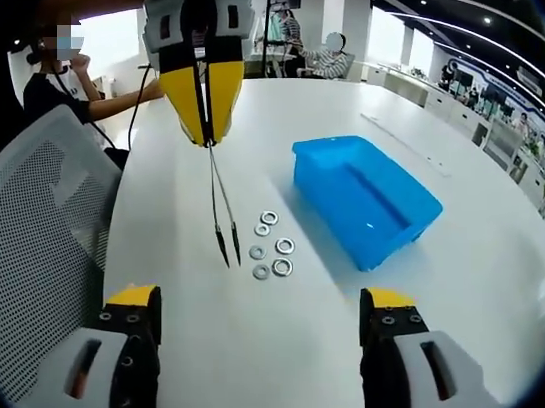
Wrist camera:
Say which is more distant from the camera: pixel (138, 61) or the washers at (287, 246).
I think pixel (138, 61).

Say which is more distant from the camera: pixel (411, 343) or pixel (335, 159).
I think pixel (335, 159).

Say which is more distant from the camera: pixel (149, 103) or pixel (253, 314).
I think pixel (149, 103).

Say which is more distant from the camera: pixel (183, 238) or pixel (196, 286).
I think pixel (183, 238).

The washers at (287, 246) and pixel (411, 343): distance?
Just about 14.9 cm.

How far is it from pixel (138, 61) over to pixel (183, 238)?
Best guess: 453.6 cm.

